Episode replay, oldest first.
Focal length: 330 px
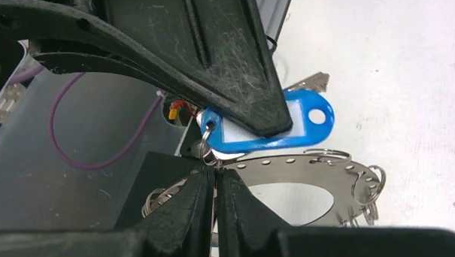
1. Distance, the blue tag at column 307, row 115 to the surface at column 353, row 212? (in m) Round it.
0.08
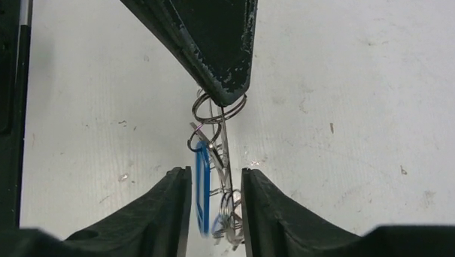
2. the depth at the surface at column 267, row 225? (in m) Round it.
0.08
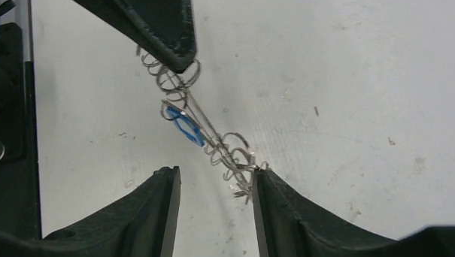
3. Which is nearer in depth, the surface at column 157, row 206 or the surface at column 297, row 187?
surface at column 157, row 206
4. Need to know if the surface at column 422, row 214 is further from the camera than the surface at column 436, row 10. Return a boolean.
false
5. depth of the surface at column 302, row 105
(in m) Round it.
0.40
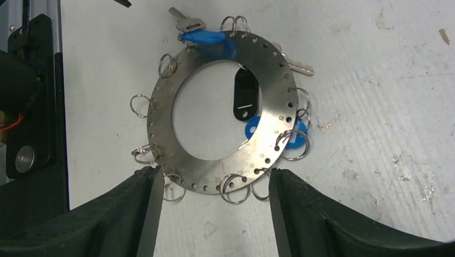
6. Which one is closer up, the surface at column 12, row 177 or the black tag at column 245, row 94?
black tag at column 245, row 94
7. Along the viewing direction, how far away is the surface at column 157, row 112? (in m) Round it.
0.30
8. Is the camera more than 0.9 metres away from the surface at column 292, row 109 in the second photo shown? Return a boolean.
false
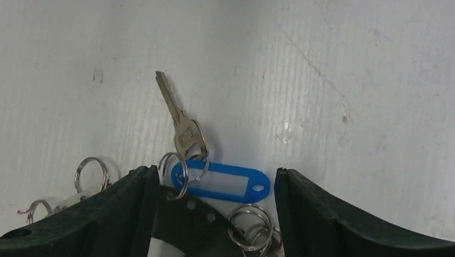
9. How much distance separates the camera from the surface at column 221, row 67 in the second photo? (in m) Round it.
0.11
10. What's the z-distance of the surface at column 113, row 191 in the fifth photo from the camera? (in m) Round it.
0.11
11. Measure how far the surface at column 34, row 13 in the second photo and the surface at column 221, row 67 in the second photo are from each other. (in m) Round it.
0.39
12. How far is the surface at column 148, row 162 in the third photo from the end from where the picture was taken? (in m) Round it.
0.39
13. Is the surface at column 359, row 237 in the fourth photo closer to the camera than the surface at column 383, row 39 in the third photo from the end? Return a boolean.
true
